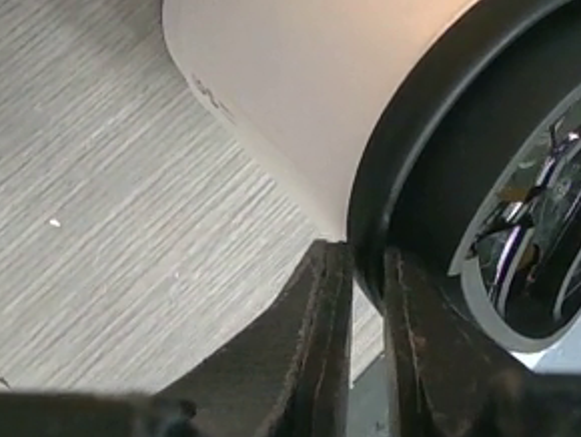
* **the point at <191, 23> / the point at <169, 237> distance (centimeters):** 8.4
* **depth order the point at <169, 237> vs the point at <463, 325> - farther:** point at <169, 237>
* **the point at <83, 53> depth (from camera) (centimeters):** 21.5
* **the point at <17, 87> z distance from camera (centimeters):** 21.0
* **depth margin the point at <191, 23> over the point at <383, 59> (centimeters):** 5.9
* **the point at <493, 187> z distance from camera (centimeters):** 12.7
